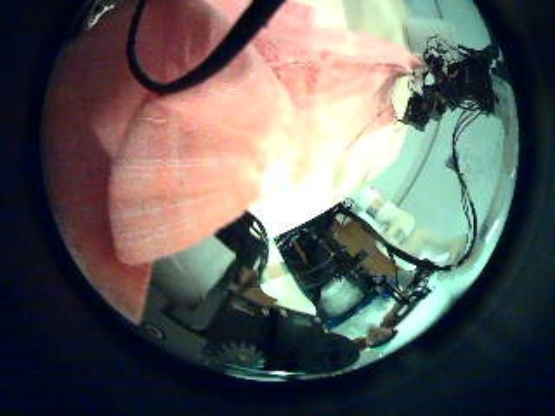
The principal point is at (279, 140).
Any idea how far the surface at (325, 205) is from the surface at (372, 144)? Use cm. Answer: 24.0
Which is the more faraway one, the surface at (325, 205) or the surface at (332, 172)? Answer: surface at (325, 205)
What depth does the camera see the surface at (391, 210) at? Use cm. Answer: 35.5
Which is more close to camera, the surface at (387, 184) or the surface at (372, 144)? Answer: surface at (372, 144)
Is the surface at (280, 233) more than 48 cm from where the picture was taken? Answer yes or no. Answer: no
What's the camera's distance to the surface at (380, 136)? Use cm. Answer: 35.9
